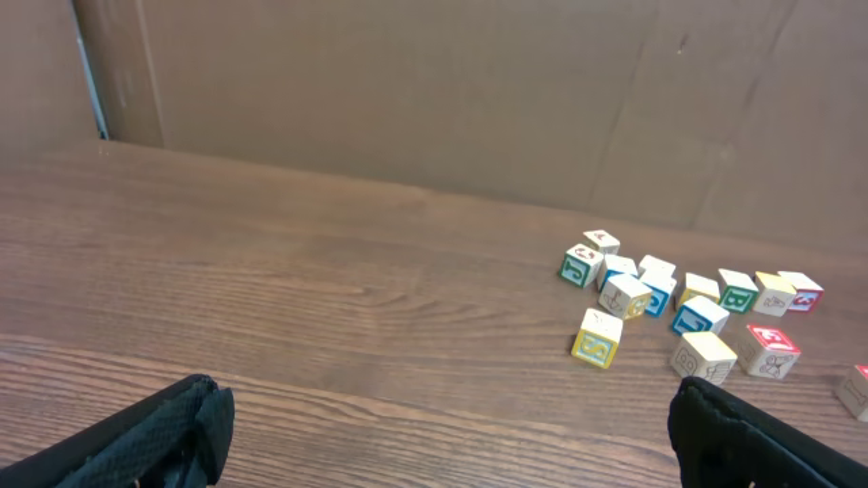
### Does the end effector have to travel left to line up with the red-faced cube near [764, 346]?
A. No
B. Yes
A

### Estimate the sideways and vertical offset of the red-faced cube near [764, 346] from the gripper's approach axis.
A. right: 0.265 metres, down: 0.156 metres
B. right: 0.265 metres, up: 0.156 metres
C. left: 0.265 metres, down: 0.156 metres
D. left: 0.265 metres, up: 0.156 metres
A

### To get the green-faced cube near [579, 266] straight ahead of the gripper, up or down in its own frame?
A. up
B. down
B

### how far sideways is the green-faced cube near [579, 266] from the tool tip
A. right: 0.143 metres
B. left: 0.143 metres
A

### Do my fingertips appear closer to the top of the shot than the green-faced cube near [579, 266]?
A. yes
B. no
B

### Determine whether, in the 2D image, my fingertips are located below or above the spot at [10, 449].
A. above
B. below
A

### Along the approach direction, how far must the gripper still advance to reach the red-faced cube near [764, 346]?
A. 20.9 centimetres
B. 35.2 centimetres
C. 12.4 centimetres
A

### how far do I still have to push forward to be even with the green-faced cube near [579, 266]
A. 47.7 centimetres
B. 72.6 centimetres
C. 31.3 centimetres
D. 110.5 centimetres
C

